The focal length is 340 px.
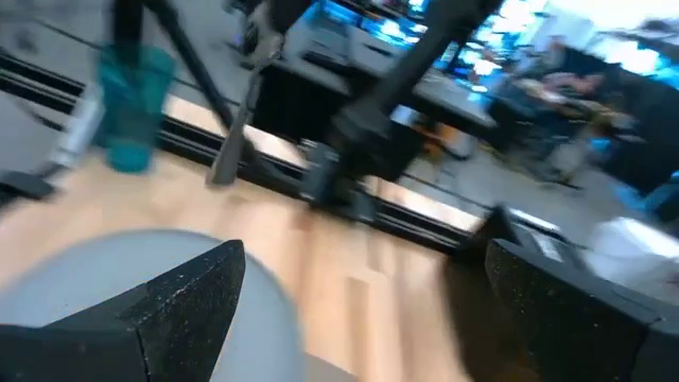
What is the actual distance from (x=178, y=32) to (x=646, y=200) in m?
5.59

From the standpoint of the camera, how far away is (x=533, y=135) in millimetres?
4575

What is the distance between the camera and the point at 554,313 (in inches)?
3.07

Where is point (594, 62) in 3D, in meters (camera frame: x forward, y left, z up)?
(4.110, -3.142, 1.600)

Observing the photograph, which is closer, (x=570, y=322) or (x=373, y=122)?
(x=570, y=322)

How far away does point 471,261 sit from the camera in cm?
51.7

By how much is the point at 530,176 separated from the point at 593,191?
1.06 meters

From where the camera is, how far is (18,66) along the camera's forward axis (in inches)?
20.65

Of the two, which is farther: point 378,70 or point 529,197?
point 529,197

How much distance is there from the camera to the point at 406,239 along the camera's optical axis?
625 mm

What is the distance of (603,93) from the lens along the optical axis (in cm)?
409.7

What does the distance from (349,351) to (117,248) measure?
0.28 meters

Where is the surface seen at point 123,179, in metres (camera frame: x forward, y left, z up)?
(0.463, 0.292, 0.018)

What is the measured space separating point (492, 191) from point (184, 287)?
3571 millimetres

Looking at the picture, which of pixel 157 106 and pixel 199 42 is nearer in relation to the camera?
pixel 157 106

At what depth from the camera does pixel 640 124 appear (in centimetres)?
400.6

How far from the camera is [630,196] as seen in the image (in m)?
4.32

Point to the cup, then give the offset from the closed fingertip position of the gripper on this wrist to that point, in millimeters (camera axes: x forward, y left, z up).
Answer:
(135, 106), offset (330, 273, 131)
